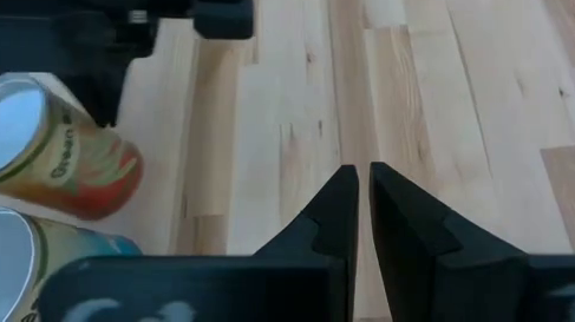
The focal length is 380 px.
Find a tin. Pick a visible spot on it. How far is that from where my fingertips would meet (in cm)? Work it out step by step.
Where the fingertips would meet: at (361, 180), depth ≈ 11.0 cm
Tin: at (30, 150), depth ≈ 21.4 cm
Ahead = object depth - fingertip depth = 21.4 - 11.0 = 10.4 cm
Right of the fingertips ≈ -17.7 cm
Down from the fingertips ≈ 0.2 cm
Distance = √(ahead² + right² + down²) = √(10.4² + (-17.7)² + 0.2²) = 20.5 cm
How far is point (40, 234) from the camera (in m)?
0.19
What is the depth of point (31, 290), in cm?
17.6
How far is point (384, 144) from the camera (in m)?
0.34
